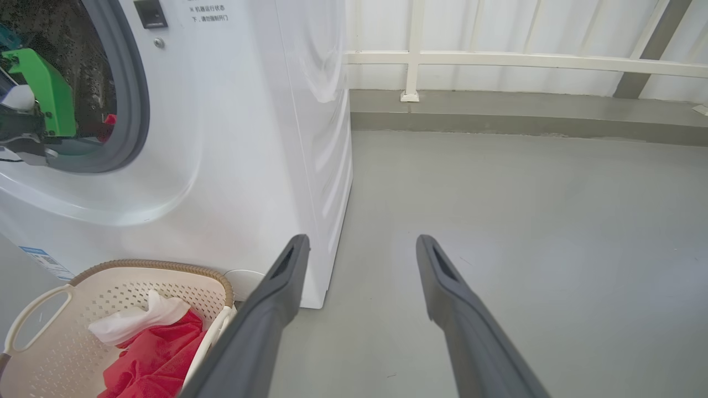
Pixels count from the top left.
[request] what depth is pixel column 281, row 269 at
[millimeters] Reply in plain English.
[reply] Along the camera's viewing axis, pixel column 281, row 269 is 87mm out.
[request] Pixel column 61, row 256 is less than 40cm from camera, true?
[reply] no
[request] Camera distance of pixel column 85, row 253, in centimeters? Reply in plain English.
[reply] The depth of pixel column 85, row 253 is 46.9cm.
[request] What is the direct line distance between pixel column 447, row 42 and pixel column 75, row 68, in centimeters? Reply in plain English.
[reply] The vector from pixel column 447, row 42 to pixel column 75, row 68 has a length of 112.4cm.
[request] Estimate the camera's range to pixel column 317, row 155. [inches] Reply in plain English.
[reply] From the viewpoint of this photo, pixel column 317, row 155 is 15.8in away.
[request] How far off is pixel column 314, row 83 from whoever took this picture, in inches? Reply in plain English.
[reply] The distance between the lens and pixel column 314, row 83 is 14.4in.
